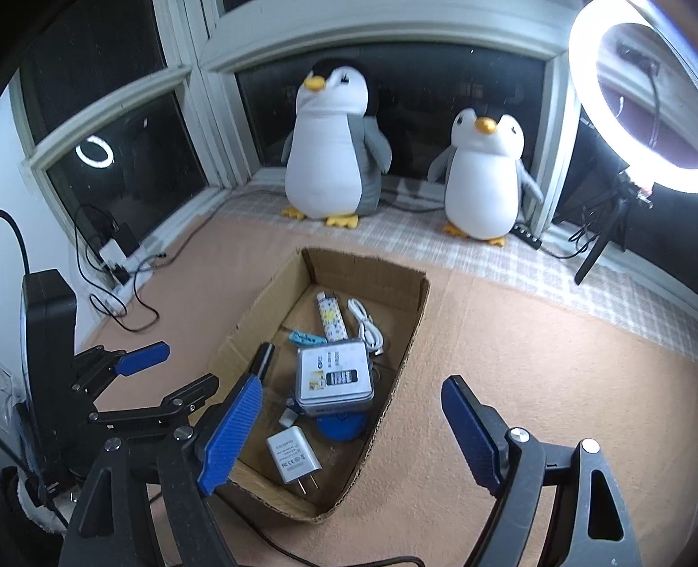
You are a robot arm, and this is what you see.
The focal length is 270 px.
### Distance of the white charger near 293,454 from the lens? Report lengths in millimetres.
207 mm

### Distance of the blue disc near 343,426 from the lens? Report lengths in millimetres.
230 mm

### Distance of the blue clip near 306,338 from the lens? Report lengths in millimetres.
302 mm

### Distance of the black cylinder near 263,361 from the lens? Report lengths in millimetres.
292 mm

### Distance of point 202,436 from the lens? Report lengths in millimetres.
68 mm

### Distance of the patterned tube near 332,317 from the lens? Report lengths in millimetres.
315 mm

### Any idea how far the blue clip near 306,338 is from point 492,427? Report lengths in millimetres.
250 mm

### Estimate depth: point 283,408. Report lengths in millimetres.
262 mm

